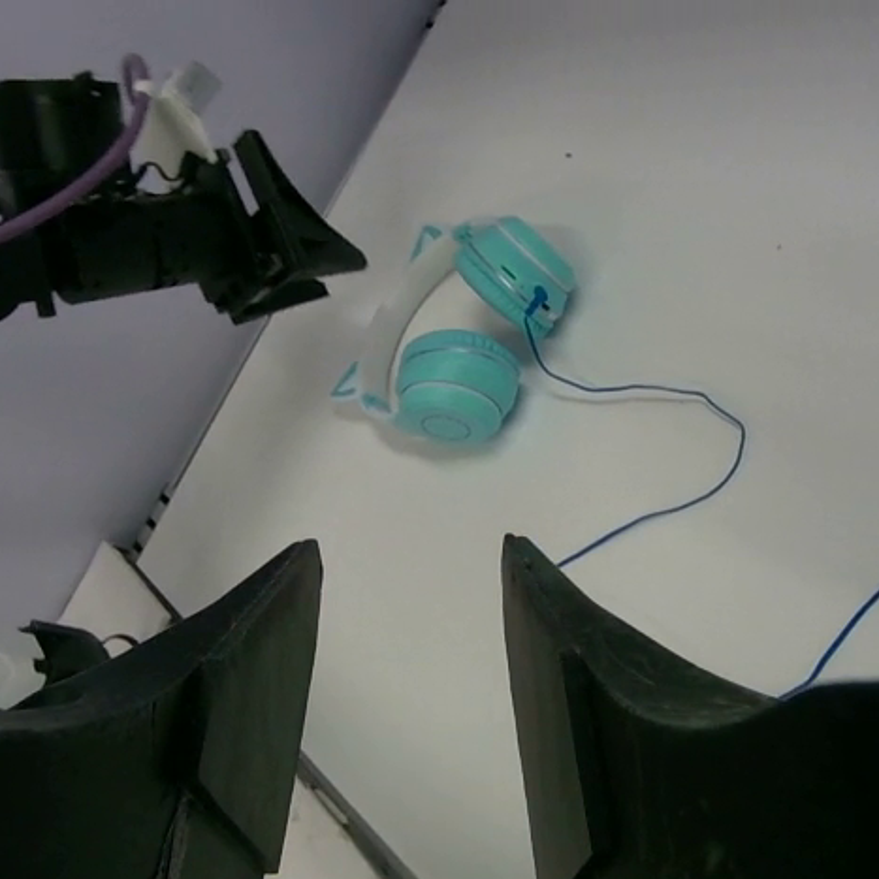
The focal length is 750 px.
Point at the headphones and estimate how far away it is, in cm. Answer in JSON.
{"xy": [452, 394], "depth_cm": 46.3}
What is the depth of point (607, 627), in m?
0.096
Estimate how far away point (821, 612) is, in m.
0.345
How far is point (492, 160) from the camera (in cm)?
63.7
